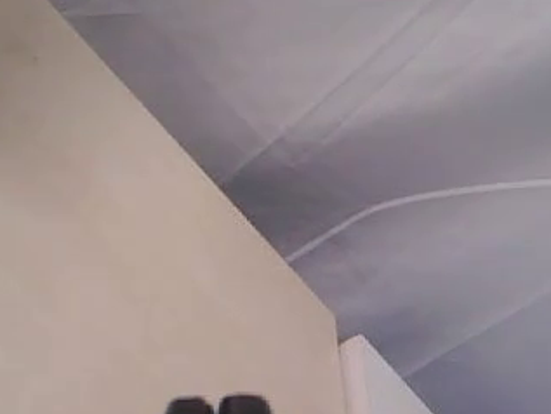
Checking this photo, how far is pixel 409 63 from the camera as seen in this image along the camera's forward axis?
78.0 cm

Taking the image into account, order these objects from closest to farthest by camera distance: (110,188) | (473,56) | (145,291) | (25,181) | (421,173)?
1. (25,181)
2. (145,291)
3. (110,188)
4. (473,56)
5. (421,173)

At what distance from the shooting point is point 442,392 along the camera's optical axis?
94.2 cm

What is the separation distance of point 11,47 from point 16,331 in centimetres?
23.6

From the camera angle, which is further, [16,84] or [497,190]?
[497,190]

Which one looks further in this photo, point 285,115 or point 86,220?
point 285,115

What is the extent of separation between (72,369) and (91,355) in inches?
0.84

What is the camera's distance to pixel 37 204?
476mm

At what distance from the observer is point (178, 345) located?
51.8cm

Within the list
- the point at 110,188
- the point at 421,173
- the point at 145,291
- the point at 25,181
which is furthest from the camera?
the point at 421,173

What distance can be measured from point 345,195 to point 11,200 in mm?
447

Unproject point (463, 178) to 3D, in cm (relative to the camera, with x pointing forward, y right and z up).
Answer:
(82.9, 17.7, 2.7)

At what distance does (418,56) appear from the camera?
0.78 m

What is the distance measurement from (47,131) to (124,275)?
0.11 metres

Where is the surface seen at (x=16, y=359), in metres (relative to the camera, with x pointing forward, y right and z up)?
(0.385, -0.119, -0.070)

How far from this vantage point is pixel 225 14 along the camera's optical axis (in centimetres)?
77.4

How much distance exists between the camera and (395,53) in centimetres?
77.6

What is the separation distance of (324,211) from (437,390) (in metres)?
0.25

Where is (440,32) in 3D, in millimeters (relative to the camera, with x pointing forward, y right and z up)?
(763, 143, 152)

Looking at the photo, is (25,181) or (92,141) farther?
(92,141)

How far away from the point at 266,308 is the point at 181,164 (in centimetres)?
13.6

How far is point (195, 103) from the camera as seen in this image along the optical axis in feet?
2.67

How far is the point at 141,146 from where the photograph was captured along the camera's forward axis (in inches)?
25.36
